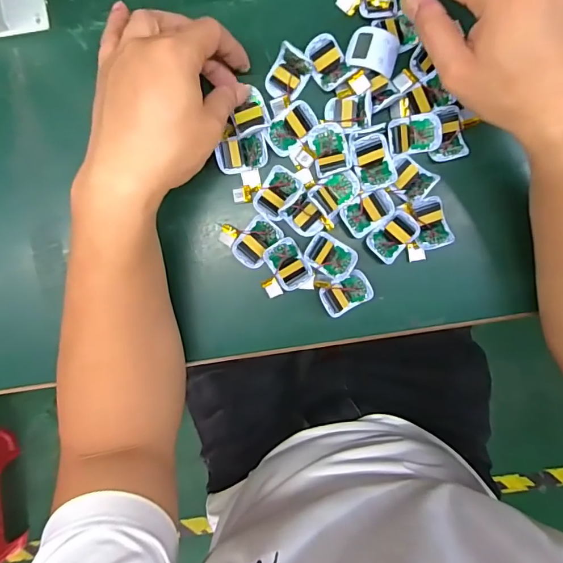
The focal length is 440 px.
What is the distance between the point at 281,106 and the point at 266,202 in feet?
0.260

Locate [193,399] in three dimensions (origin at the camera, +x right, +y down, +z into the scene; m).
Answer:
(-0.112, 0.150, 0.555)

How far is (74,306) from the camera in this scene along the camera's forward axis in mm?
307

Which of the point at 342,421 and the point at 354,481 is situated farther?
the point at 342,421

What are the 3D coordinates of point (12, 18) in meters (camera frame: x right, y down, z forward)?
(-0.221, -0.216, 0.361)

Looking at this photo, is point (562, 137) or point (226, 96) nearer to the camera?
point (562, 137)

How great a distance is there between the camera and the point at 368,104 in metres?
0.343

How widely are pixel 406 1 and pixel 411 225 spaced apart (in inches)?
6.30

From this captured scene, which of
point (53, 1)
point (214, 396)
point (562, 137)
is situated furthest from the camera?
point (214, 396)

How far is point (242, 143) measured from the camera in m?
0.366

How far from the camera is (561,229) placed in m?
0.322

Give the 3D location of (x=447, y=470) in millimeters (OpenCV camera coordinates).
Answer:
(155, 177, 411)

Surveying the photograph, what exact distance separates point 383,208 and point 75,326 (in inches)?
10.05

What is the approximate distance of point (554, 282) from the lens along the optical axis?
34.6 centimetres

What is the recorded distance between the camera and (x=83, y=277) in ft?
0.961

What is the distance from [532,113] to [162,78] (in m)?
0.231

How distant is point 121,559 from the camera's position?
0.274 metres

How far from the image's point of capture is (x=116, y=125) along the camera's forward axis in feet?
0.888

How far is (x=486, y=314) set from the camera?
38.7cm

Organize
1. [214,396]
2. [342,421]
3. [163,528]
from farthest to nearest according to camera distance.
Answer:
[214,396]
[342,421]
[163,528]

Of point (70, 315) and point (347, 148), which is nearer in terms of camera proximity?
point (70, 315)

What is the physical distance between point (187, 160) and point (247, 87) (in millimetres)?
100

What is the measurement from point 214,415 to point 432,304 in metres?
0.303
